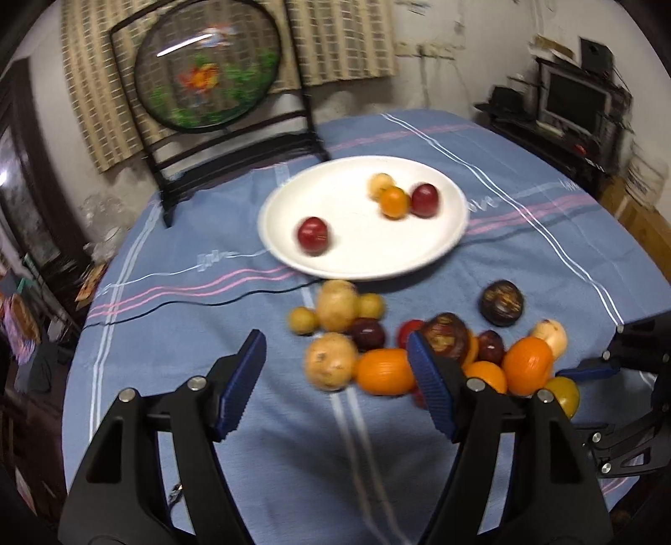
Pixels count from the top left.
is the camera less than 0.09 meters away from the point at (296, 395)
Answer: no
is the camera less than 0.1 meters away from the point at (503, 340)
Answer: no
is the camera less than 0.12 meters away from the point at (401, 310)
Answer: no
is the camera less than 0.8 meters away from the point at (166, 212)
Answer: yes
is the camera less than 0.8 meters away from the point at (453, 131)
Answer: yes
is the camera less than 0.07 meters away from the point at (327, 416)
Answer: no
